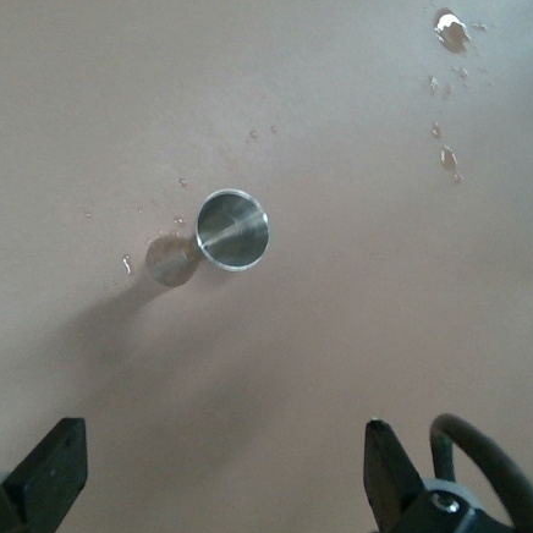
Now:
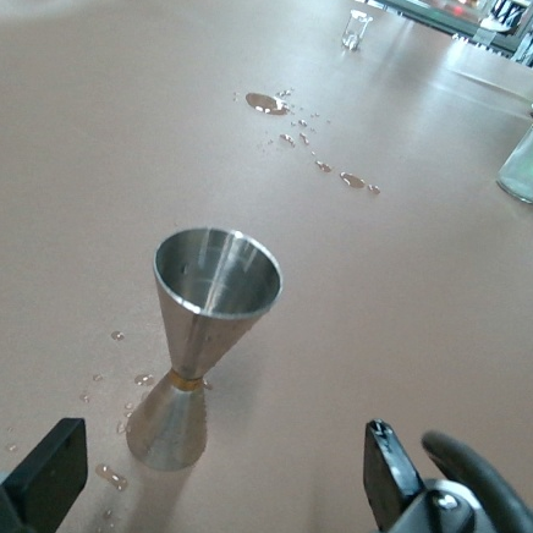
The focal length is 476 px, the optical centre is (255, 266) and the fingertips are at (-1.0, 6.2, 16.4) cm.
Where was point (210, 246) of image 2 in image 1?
[245, 205]
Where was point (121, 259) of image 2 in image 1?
[219, 125]
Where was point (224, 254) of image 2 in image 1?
[251, 218]
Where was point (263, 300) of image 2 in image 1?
[248, 261]
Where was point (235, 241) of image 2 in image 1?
[261, 218]
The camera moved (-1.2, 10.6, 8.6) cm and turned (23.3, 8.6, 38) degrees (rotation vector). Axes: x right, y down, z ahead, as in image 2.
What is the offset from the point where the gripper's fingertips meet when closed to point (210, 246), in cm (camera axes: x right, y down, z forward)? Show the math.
Match in image 1: (245, 205)
Lens distortion: small
With the camera's turn undone = (245, 205) rotated by (-23.3, -8.6, -38) degrees = (203, 434)
Shift in y = 434 - 246 = 188 px
Pixels from centre = 434 - 266 = 168 px
Depth = (focal length · move down - pixels from centre · move ahead) / shift = (476 · 10.6 - 168 · 8.6) / 188 = (5045.6 - 1444.8) / 188 = 3600.8 / 188 = 19.2 cm
Right of the camera = (x - centre x) · depth / focal length = (210 - 255) · 19.2 / 476 = -1.8 cm
Down from the camera = (y - centre y) · depth / focal length = (246 - 266) · 19.2 / 476 = -0.8 cm
Offset = (right, down, depth) - fingertips = (-1.8, -0.8, 19.2) - (-1.0, 6.2, 16.4) = (-0.8, -7.0, 2.8) cm
Is that point where the fingertips would close? no
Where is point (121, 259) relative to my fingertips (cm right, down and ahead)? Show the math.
Match in image 1: (219, 125)
Lens distortion: small
With the camera's turn undone = (219, 125) rotated by (-23.3, -8.6, -38) degrees = (134, 384)
Shift in y = 384 - 259 = 125 px
Pixels from centre = 384 - 266 = 118 px
Depth = (focal length · move down - pixels from centre · move ahead) / shift = (476 · 10.6 - 118 · 8.6) / 125 = (5045.6 - 1014.8) / 125 = 4030.8 / 125 = 32.2 cm
Right of the camera = (x - centre x) · depth / focal length = (121 - 255) · 32.2 / 476 = -9.1 cm
Down from the camera = (y - centre y) · depth / focal length = (259 - 266) · 32.2 / 476 = -0.5 cm
Offset = (right, down, depth) - fingertips = (-9.1, -0.5, 32.2) - (-1.0, 6.2, 16.4) = (-8.1, -6.7, 15.8) cm
Is that point where the fingertips would close? no
